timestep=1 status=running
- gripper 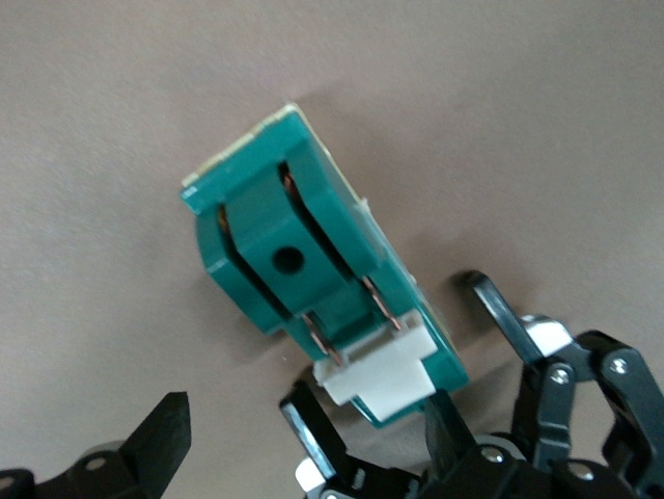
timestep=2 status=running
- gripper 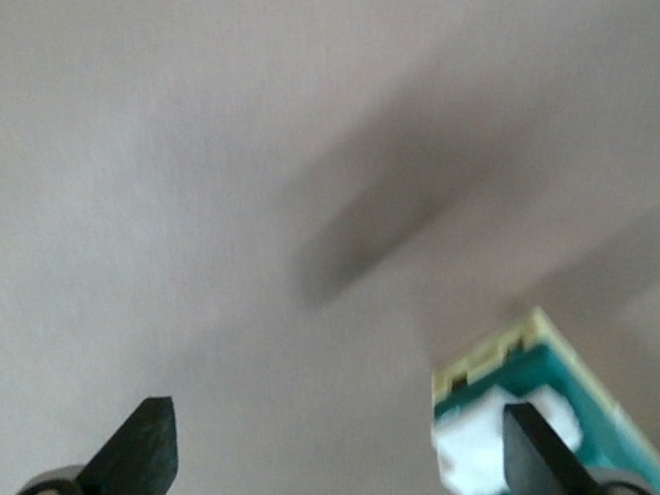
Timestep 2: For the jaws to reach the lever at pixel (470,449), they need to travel 0.038 meters to the right, 0.014 meters down and 0.000 meters back.
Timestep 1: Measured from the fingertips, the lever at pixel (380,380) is 0.047 meters away.
